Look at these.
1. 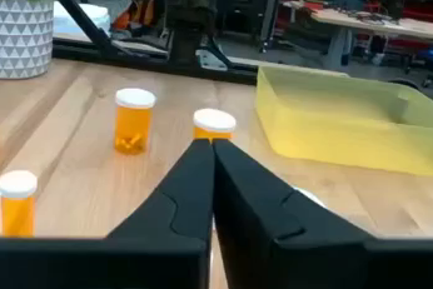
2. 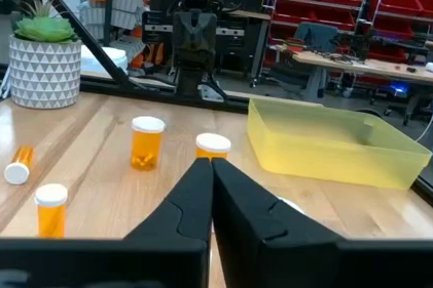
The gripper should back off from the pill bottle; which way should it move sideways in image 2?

right

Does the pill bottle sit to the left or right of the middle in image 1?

left

